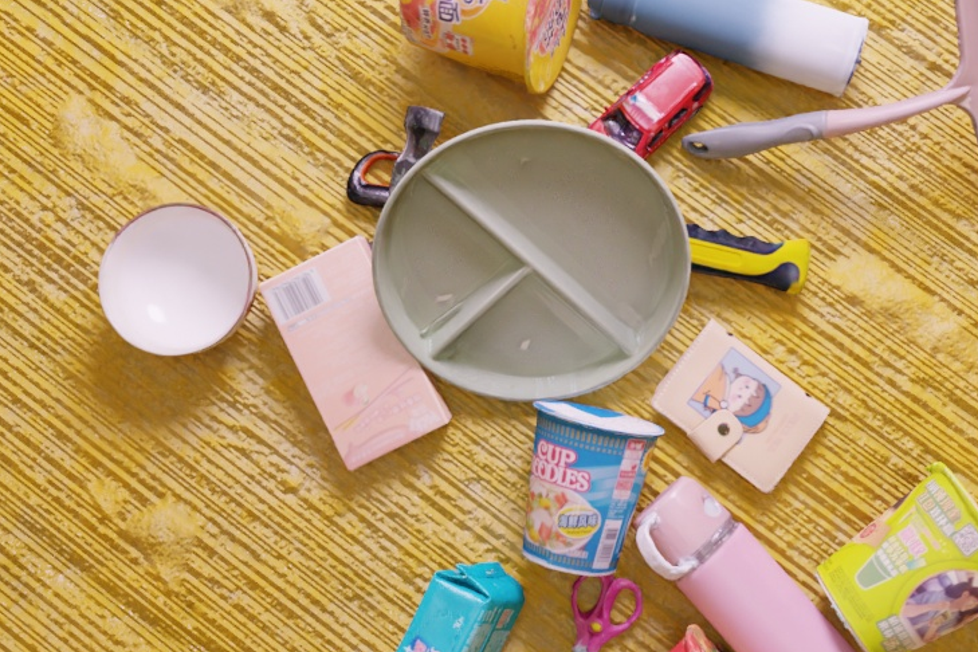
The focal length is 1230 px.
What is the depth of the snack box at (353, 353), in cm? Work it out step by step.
Opposite edges: (309, 259), (401, 446)
Actual size ≈ 15.7 cm
Size in the image = sqrt((401 - 309)^2 + (446 - 259)^2) = 208 px
Depth = focal length * actual size / size in the image = 1230 * 15.7 / 208 = 92.8 cm
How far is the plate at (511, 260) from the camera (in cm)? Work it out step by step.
Opposite edges: (371, 260), (690, 260)
Actual size ≈ 23.1 cm
Size in the image = 690 - 371 = 319 px
Depth = focal length * actual size / size in the image = 1230 * 23.1 / 319 = 89.1 cm
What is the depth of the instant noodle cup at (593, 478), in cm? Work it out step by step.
Opposite edges: (592, 406), (592, 576)
Actual size ≈ 12.4 cm
Size in the image = 576 - 406 = 170 px
Depth = focal length * actual size / size in the image = 1230 * 12.4 / 170 = 89.7 cm
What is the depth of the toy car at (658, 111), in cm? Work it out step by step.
Opposite edges: (617, 141), (701, 63)
Actual size ≈ 8.9 cm
Size in the image = sqrt((701 - 617)^2 + (141 - 63)^2) = 115 px
Depth = focal length * actual size / size in the image = 1230 * 8.9 / 115 = 95.2 cm
